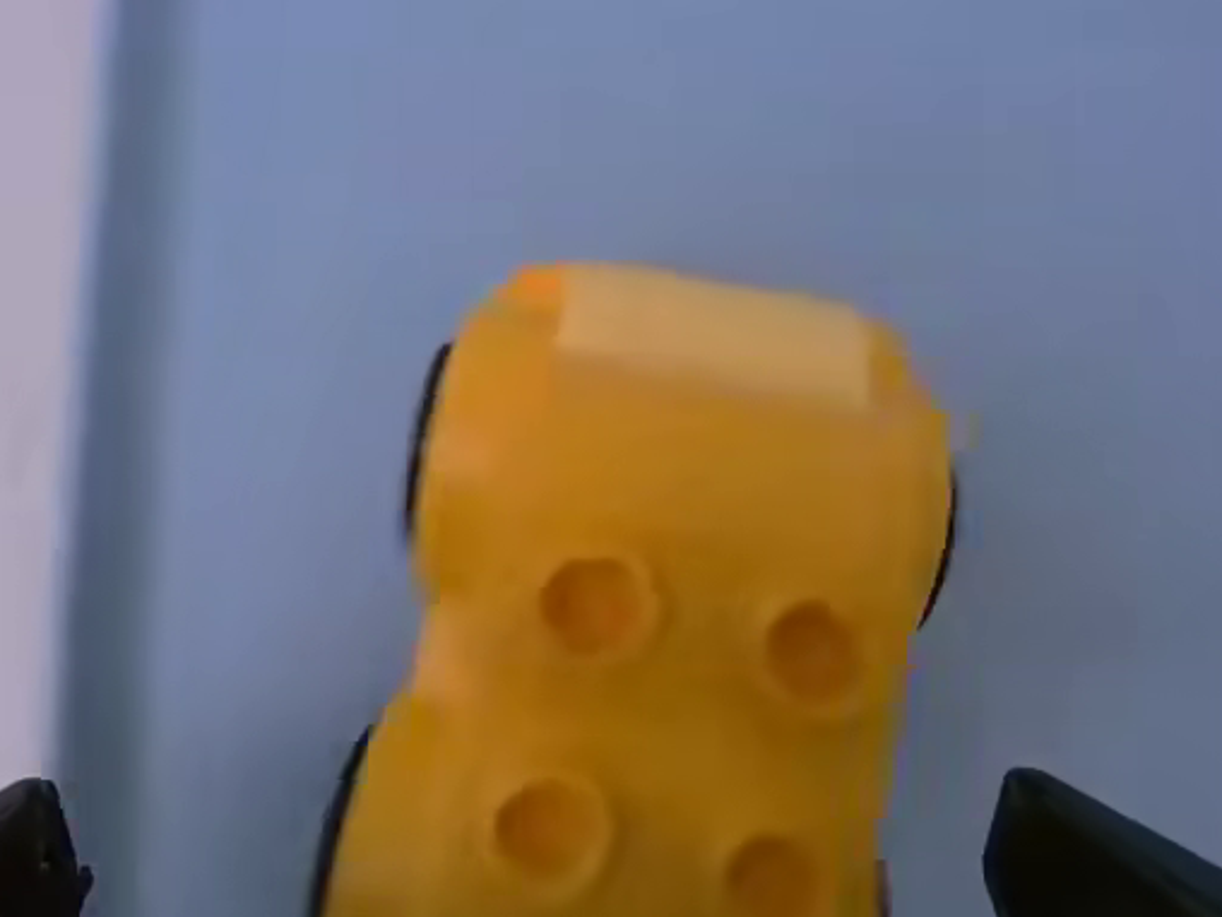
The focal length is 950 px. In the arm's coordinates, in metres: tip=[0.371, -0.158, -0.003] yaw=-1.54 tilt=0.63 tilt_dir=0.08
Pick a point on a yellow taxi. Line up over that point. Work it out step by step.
Yellow taxi: at (679, 497)
Where the gripper would land: (531, 828)
Error right in the image ≈ 0.013 m
Error up in the image ≈ 0.030 m
Image right, in the arm's axes = (cos(yaw), sin(yaw)) = (cos(-1.54), sin(-1.54)) = (0.031, -1.000)
Image up, in the arm's axes = (-sin(yaw), cos(yaw)) = (1.000, 0.031)
Move = error right * image right + error up * image up = 0.013 * (0.031, -1.000) + 0.030 * (1.000, 0.031) = (0.030, -0.012) m
Target = tip + move = (0.371, -0.158) + (0.030, -0.012) = (0.401, -0.170) m
Length of the move = sqrt(0.030^2 + (-0.012)^2) = 0.032 m
Lined up to begin with (within 0.02 m)? 0.032 >= 0.02, so no
